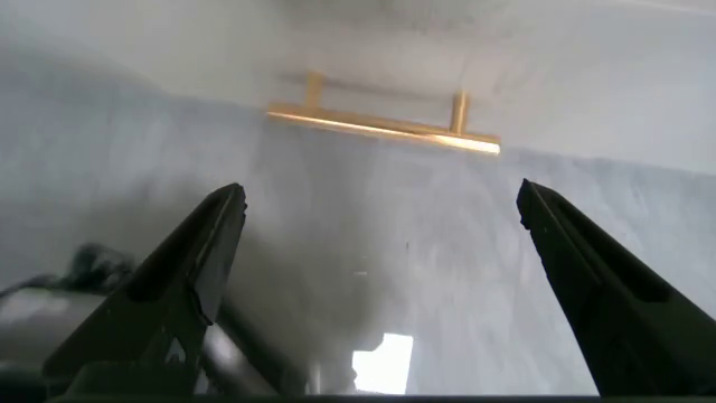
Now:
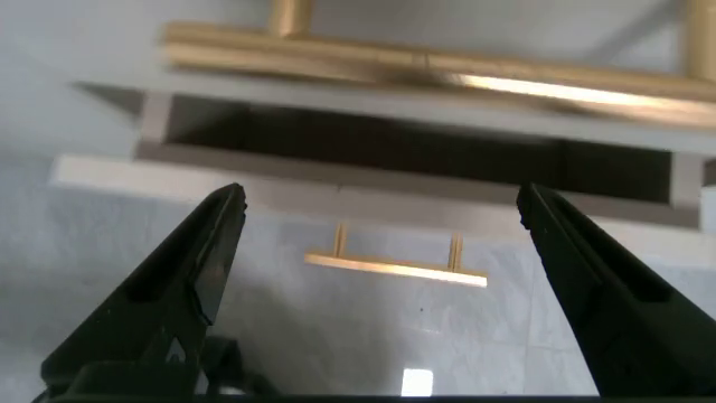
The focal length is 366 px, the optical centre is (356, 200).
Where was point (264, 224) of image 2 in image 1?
[237, 152]
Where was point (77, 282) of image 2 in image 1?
[27, 215]
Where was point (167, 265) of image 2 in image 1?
on the gripper
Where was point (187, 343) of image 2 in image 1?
on the gripper
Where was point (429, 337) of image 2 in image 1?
[414, 275]
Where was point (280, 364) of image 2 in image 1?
[254, 303]
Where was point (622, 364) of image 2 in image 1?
on the gripper
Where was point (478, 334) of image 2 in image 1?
[466, 272]
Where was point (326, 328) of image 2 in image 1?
[304, 265]
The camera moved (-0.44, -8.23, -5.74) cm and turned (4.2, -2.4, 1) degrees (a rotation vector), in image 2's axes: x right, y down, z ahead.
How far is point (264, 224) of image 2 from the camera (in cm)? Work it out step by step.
In image 1: (237, 152)
Lens distortion: small
Corrected for the turn = (237, 152) rotated by (-4.2, 2.4, -1) degrees = (254, 181)
Parallax in y = 181 - 224 = -43 px
Pixels from centre = 181 - 200 = -19 px
Depth = (focal length * move down - pixels from centre * move ahead) / parallax = (366 * (-8.23) - (-19) * (-5.74)) / (-43) = (-3012.18 - 109.06) / (-43) = -3121.24 / (-43) = 72.6 cm
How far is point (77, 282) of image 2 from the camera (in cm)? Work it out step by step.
In image 1: (27, 215)
Lens distortion: small
Corrected for the turn = (27, 215) rotated by (-4.2, 2.4, -1) degrees = (52, 246)
Parallax in y = 246 - 282 = -36 px
Pixels from centre = 246 - 200 = 46 px
Depth = (focal length * move down - pixels from centre * move ahead) / parallax = (366 * (-8.23) - 46 * (-5.74)) / (-36) = (-3012.18 - (-264.04)) / (-36) = -2748.14 / (-36) = 76.3 cm
